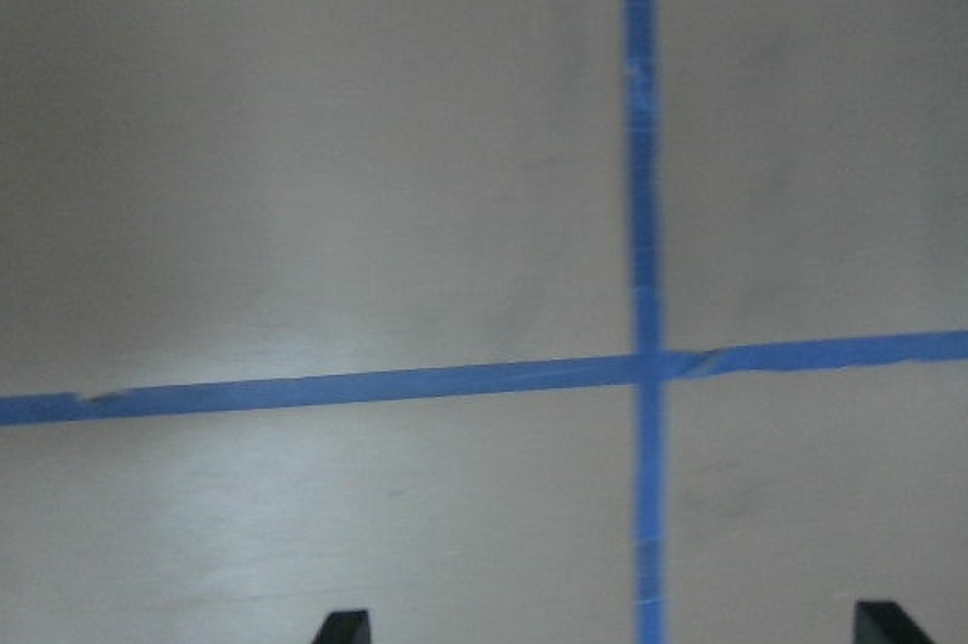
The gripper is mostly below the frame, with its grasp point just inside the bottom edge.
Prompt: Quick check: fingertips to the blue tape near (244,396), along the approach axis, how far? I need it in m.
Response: around 0.108m

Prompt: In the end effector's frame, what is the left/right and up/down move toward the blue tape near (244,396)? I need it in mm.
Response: 115mm to the left, then 28mm up

